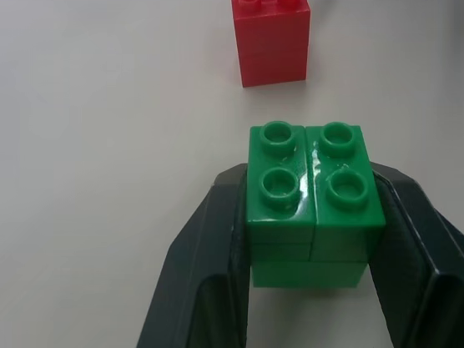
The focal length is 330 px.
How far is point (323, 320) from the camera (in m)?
0.089
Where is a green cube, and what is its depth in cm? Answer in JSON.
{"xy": [280, 214], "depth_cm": 7.2}
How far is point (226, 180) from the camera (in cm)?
7.8
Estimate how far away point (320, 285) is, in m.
0.093
